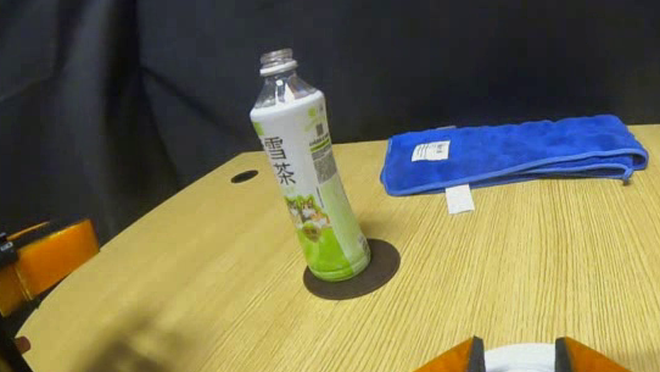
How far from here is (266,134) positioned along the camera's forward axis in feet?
0.874

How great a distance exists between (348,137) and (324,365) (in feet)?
1.957

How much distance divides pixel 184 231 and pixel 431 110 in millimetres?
476

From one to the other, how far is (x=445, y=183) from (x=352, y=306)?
24.1cm

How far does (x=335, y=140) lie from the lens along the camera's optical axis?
81.1 cm

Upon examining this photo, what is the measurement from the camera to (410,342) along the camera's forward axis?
24.3 cm

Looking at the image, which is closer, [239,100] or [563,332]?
[563,332]

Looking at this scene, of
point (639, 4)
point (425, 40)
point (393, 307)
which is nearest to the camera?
point (393, 307)

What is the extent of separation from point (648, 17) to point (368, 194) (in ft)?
1.740

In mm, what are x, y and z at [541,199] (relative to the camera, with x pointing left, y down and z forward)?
(-231, 18, 384)

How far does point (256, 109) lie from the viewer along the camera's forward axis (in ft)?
0.874

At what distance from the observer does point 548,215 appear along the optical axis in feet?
1.139

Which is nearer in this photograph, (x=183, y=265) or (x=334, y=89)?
(x=183, y=265)

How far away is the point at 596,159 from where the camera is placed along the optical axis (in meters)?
0.396

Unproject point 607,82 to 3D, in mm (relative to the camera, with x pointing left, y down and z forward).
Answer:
(-431, -198, 490)

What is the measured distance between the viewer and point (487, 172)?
459 mm

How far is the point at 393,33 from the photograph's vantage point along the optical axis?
62.4cm

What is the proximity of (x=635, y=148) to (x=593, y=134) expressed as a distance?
0.069 meters

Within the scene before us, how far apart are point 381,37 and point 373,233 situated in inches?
16.35

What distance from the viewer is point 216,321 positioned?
0.327 meters

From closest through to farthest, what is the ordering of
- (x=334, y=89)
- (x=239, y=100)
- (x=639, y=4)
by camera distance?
(x=639, y=4)
(x=334, y=89)
(x=239, y=100)

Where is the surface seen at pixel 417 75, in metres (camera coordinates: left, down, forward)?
(-0.142, -0.219, 0.646)

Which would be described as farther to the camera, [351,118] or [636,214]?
[351,118]
